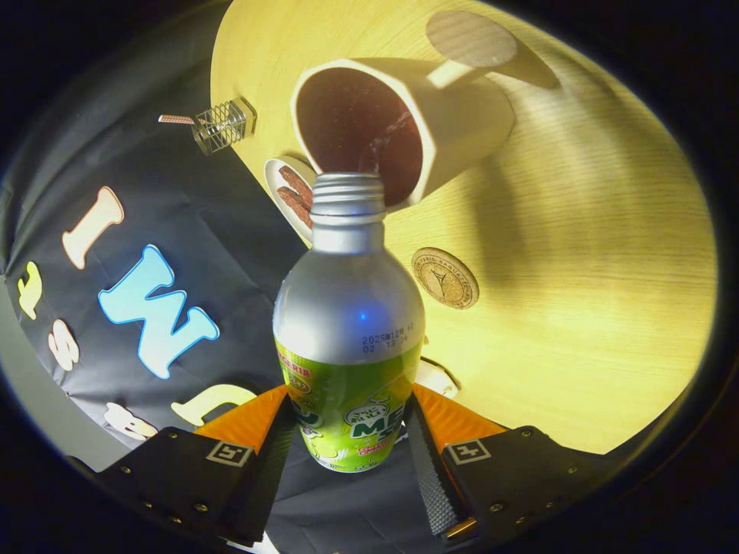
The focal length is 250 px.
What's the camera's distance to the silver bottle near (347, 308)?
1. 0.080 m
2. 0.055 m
1
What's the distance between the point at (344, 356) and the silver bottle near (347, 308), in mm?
19 mm
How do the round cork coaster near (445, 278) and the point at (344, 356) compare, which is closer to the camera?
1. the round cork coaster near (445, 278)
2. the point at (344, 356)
2
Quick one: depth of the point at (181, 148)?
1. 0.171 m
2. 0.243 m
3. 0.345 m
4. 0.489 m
4
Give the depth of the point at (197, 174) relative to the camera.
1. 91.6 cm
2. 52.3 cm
2
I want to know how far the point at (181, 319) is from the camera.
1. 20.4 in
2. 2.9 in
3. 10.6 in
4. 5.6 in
1
